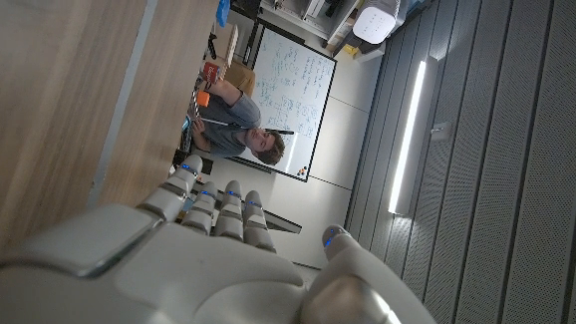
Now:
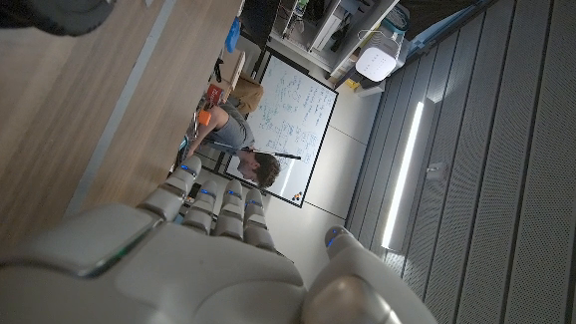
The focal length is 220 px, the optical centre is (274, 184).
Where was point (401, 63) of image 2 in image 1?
[400, 21]
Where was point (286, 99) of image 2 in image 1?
[283, 72]
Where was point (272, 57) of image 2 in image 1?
[265, 30]
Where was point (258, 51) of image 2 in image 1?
[251, 24]
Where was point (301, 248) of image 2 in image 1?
[309, 221]
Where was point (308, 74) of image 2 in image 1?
[304, 44]
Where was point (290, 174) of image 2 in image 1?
[294, 150]
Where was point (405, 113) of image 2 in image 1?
[407, 75]
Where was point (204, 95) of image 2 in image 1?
[201, 73]
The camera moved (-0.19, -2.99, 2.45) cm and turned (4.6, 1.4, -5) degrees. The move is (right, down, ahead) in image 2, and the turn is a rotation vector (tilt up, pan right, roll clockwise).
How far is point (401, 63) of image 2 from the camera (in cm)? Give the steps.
In image 1: (400, 21)
Lens distortion: small, but non-square pixels can throw off triangulation
Estimated depth ≈ 208.1 cm
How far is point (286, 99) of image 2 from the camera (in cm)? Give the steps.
In image 1: (283, 72)
Lens distortion: small, but non-square pixels can throw off triangulation
Estimated depth ≈ 213.0 cm
